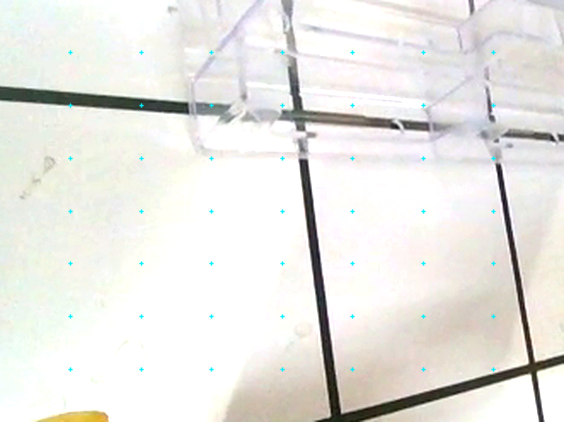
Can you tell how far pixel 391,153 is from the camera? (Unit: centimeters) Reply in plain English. Close to 24.6 cm.
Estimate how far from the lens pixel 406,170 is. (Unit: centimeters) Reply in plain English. Estimated at 24.9 cm.
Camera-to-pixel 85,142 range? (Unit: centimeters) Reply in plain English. Somewhere near 18.9 cm.
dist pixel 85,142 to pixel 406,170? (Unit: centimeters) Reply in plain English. Just about 11.5 cm.
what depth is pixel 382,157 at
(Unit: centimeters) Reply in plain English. It's about 24.4 cm away.
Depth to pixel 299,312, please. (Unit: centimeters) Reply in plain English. The depth is 21.3 cm.
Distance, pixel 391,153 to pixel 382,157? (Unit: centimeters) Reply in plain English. approx 0.4 cm
